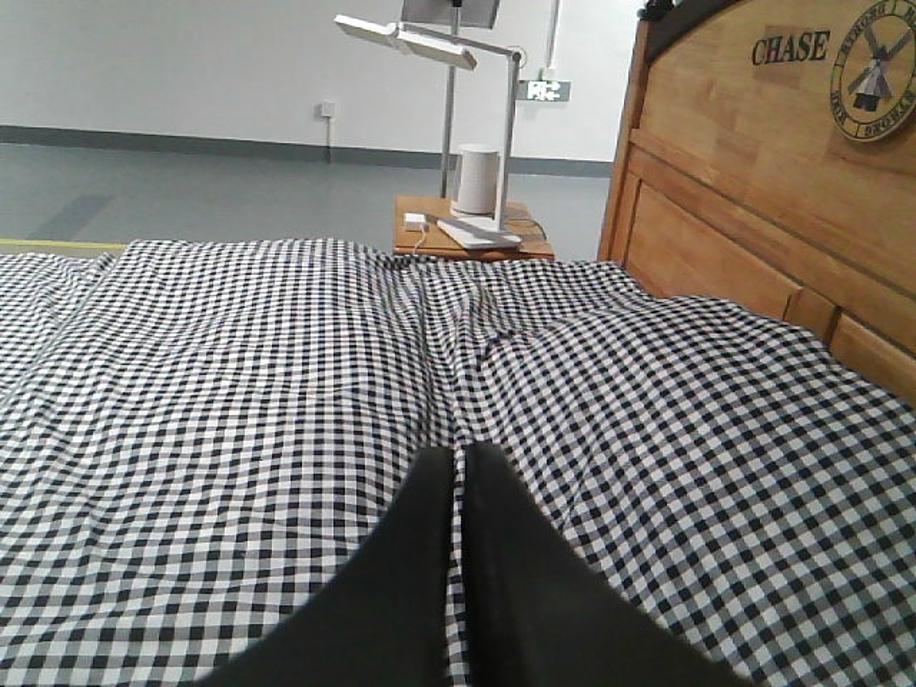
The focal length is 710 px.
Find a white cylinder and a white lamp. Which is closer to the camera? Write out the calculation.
White cylinder: pixel (478, 161), depth ≈ 192.8 cm
White lamp: pixel (411, 39), depth ≈ 146.9 cm
Comparison: 146.9 < 192.8
Answer: white lamp
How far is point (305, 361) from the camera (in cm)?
95.0
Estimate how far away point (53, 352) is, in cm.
97.0
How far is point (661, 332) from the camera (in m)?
0.858
